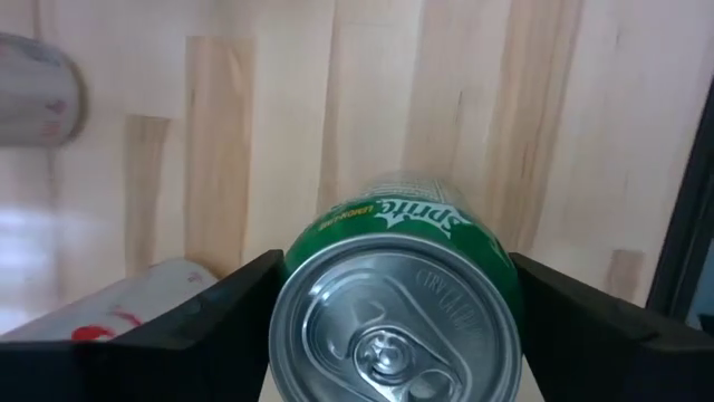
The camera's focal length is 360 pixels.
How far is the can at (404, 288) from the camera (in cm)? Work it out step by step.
Actual size ~ 5.6 cm
Opposite edges: (282, 288), (519, 288)
Apparent size = 519 - 282 = 237 px
Distance from the camera = focal length * actual size / apparent size = 360 * 5.6 / 237 = 8.5 cm
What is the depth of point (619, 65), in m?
0.176
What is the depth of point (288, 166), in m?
0.212
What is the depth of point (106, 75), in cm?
22.0
